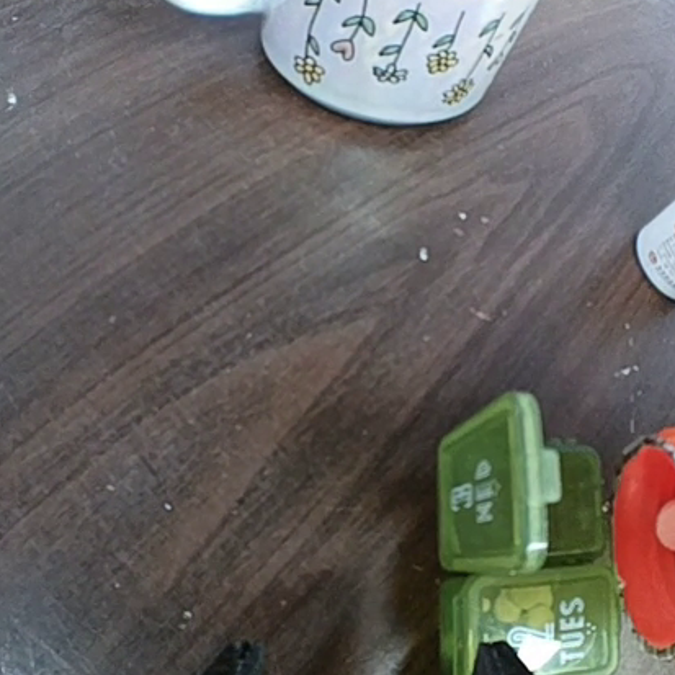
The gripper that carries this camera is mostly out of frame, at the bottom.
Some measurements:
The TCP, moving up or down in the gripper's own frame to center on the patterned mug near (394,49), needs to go 11.7 cm up.
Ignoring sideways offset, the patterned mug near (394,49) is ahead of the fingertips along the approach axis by 9.9 cm.
